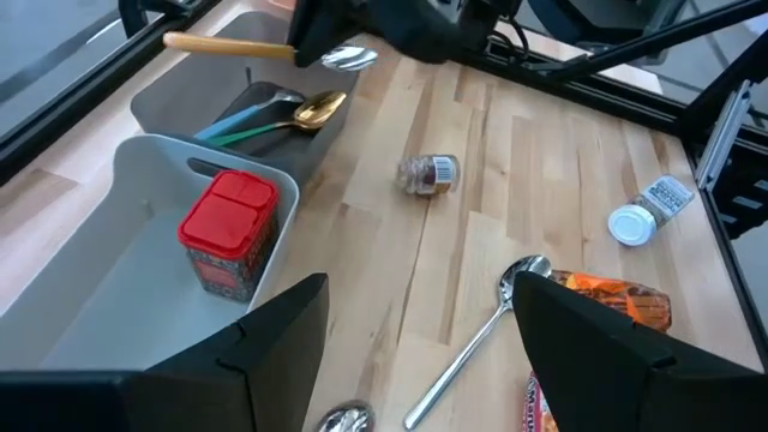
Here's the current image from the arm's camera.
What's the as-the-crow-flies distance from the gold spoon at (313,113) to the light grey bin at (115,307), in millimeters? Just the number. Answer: 262
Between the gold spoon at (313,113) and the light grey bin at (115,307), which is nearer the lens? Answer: light grey bin
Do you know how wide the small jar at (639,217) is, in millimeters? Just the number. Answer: 42
